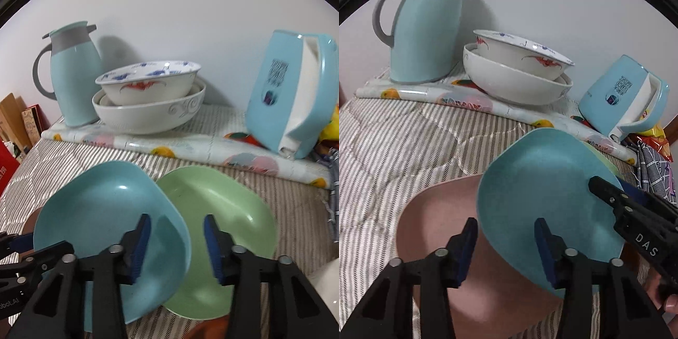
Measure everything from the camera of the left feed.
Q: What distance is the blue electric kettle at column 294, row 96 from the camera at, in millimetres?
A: Around 146 millimetres.
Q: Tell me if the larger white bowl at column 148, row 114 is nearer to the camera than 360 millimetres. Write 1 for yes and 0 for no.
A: 1
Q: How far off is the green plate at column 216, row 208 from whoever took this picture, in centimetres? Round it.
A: The depth is 18 centimetres.
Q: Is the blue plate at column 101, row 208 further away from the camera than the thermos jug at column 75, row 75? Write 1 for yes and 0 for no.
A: 0
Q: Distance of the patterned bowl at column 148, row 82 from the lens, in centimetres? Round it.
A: Approximately 18 centimetres.
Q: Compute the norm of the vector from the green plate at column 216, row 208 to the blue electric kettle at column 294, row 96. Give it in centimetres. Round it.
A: Straight line: 18 centimetres.
